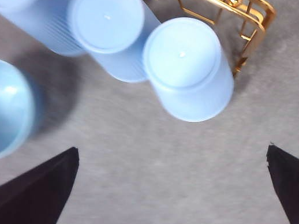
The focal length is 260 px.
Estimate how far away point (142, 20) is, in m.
0.19
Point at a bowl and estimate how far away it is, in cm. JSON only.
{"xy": [4, 108], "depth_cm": 35.6}
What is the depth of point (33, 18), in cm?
22.0
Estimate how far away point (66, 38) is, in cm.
26.5
